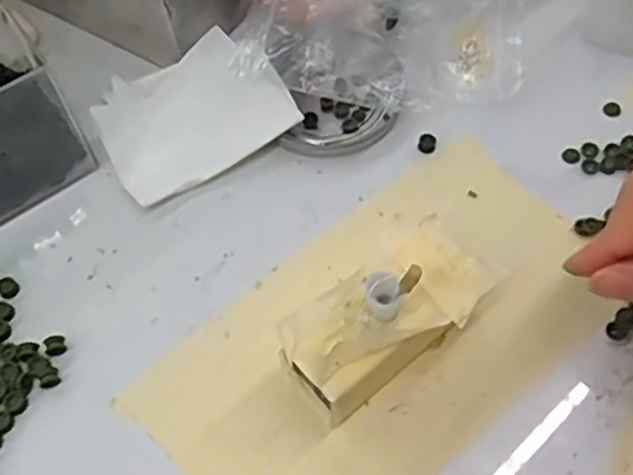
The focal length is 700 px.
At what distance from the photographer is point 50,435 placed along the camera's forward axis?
0.923ft

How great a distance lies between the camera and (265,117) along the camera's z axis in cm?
33.8

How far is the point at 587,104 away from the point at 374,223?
12.7 centimetres

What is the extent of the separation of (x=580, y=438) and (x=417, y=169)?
0.139m

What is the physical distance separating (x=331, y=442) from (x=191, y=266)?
0.101m

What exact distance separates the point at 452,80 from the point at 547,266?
0.110 metres

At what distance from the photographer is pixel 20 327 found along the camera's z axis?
30.3 centimetres

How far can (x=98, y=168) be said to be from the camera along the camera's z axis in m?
0.344

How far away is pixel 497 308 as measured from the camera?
29.5 centimetres

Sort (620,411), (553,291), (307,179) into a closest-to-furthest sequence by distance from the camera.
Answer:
(620,411) < (553,291) < (307,179)

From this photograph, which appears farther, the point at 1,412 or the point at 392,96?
the point at 392,96

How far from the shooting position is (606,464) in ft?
0.858

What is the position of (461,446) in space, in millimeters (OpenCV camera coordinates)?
(56, 81, 269)

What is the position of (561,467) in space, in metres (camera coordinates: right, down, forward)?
(0.093, 0.087, 0.263)

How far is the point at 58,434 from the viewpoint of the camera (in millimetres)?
281

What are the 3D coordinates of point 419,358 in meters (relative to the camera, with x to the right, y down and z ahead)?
(0.043, 0.050, 0.286)

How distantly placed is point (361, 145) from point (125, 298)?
0.133 metres

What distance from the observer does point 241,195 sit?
33.0cm

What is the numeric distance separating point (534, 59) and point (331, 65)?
0.339 feet

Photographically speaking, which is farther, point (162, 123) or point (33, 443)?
point (162, 123)

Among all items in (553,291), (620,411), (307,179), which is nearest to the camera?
(620,411)

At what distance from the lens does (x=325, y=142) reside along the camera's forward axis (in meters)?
0.345

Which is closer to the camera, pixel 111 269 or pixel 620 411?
pixel 620 411
